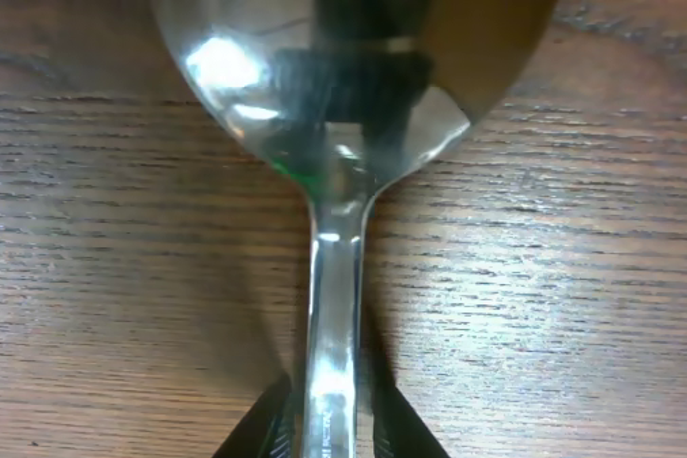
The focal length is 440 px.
The gripper is lined up with the shiny metal handle at x=338, y=218 once it moves 0.1 inches to the right and 1.8 inches up.
Measured in the wrist cam image, the spoon at x=348, y=86's vertical distance from the end effector's aim line is 2.6 inches up.
